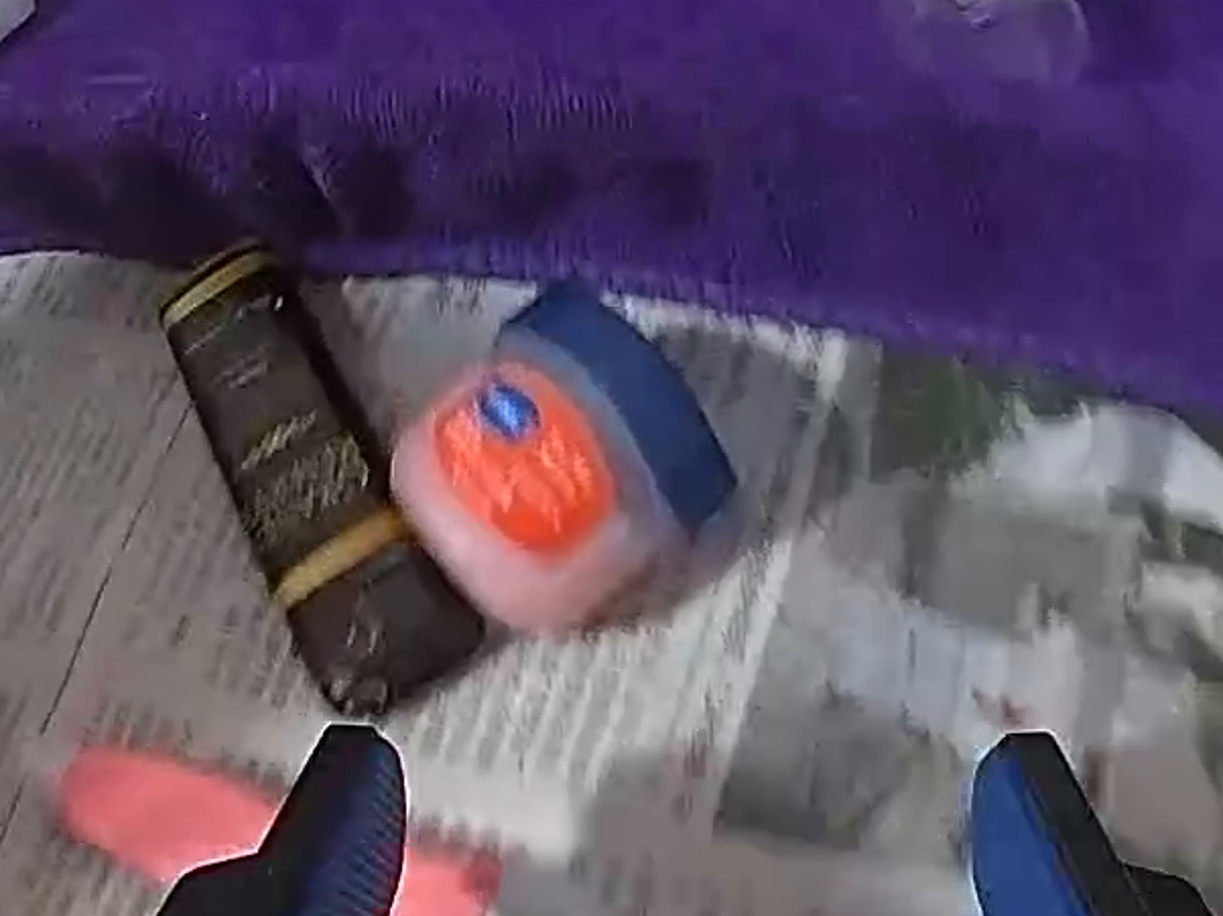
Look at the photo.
The real-world width of the lip-balm jar at (567, 462) is close to 4 centimetres.
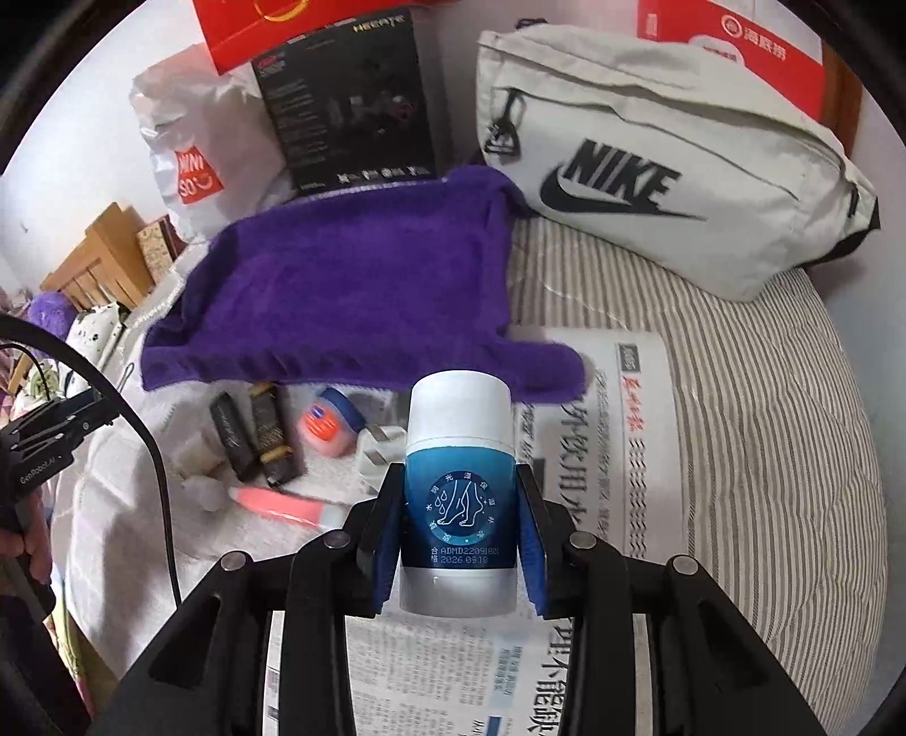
The real-world width of the blue-white bottle is close to 3 centimetres.
